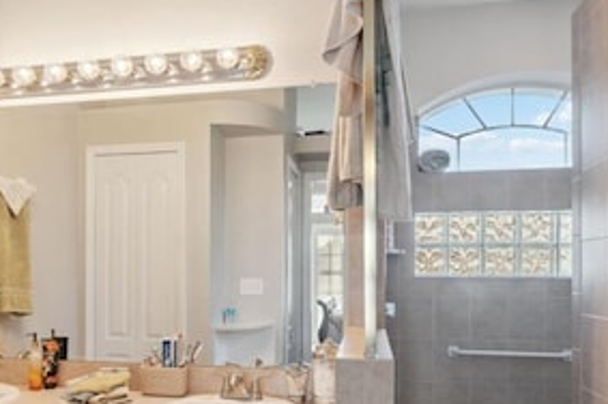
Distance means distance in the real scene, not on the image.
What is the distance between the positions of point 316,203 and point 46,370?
4.09ft

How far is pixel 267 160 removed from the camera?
7.43 feet

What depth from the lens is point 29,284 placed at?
7.39 ft

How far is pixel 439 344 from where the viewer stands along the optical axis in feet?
11.2

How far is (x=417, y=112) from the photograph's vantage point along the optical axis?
3.56 meters

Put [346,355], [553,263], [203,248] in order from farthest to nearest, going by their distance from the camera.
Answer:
1. [553,263]
2. [203,248]
3. [346,355]

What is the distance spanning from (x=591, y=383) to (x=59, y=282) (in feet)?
6.38

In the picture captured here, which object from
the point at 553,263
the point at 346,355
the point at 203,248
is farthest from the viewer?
the point at 553,263

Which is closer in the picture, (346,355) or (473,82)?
(346,355)

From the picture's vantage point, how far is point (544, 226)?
3472mm

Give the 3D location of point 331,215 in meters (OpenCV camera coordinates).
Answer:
(0.09, 0.06, 2.20)

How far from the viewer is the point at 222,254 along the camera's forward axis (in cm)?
220

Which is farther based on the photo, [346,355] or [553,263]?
[553,263]

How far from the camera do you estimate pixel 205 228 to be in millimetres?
2199

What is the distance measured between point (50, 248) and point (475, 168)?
2427 millimetres

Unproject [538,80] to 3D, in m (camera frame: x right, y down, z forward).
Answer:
(1.31, -0.67, 3.64)

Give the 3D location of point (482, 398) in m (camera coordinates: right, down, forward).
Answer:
(0.99, 1.13, 3.35)

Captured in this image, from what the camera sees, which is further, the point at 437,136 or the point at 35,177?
the point at 437,136

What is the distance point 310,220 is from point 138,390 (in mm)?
925

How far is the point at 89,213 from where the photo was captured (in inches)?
88.3

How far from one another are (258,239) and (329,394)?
0.63 m

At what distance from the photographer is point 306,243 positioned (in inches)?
89.3

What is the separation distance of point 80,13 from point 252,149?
3.04 ft
